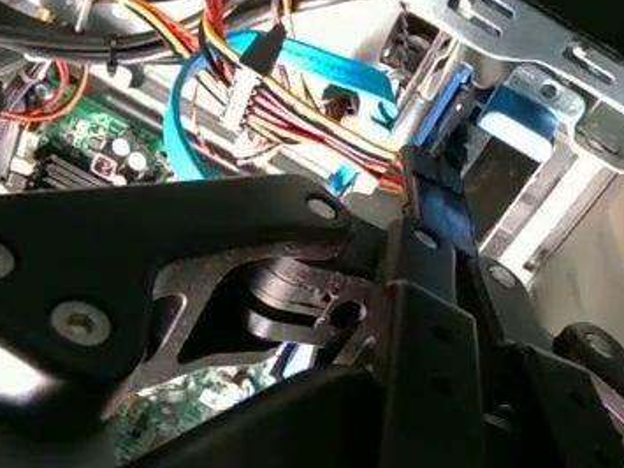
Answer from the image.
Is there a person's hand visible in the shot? No, no hand visible.
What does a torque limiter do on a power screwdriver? Stops it from overtightening screws
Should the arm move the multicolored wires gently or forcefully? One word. Gently
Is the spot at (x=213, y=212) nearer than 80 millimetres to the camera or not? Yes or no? no
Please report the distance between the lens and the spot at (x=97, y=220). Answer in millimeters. about 91 millimetres
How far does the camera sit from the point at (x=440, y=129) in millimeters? about 160 millimetres
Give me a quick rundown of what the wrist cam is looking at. The camera looks into what appears to be an open computer case, with green circuit boards, bundled multicolored wires, a bright blue ribbon-like cable and metal brackets. A black jointed gripper fills much of the foreground and blocks part of the view.
